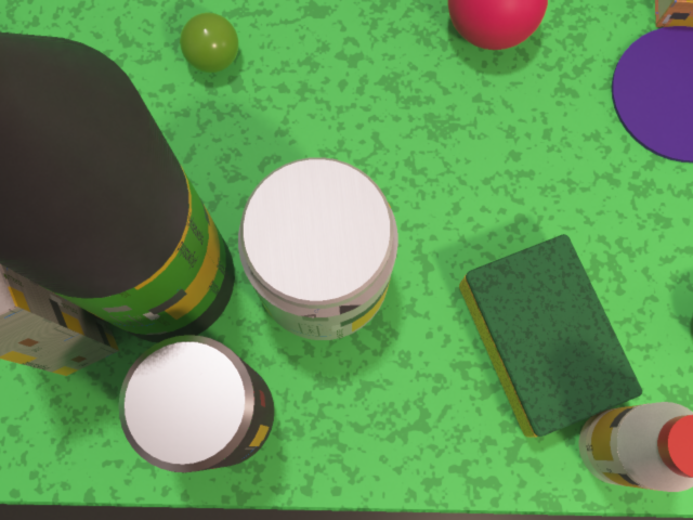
**Question:** What is the distance between the camera and the coaster at [685, 94]?
**Answer:** 54.0 centimeters

**Question:** Which would the camera see as farther away: the bottle at [654, 446] or the sponge at [548, 337]?
**Answer:** the sponge

**Question:** What's the difference between how far the surface at [193, 367] is and how far the surface at [133, 107] is from the camera?
**Answer:** 9.3 centimeters

**Question:** Range to the surface at [83, 343]?
**Answer:** 44.8 centimeters

**Question:** For the surface at [122, 407] and the surface at [108, 410], whose distance to the camera is larger?
**Answer:** the surface at [108, 410]

**Question:** How far is the coaster at [685, 94] from the surface at [478, 386]?
**Answer:** 25.1 centimeters

**Question:** If I'm looking through this camera, how far away is the surface at [578, 340]?
**Answer:** 46.9 centimeters

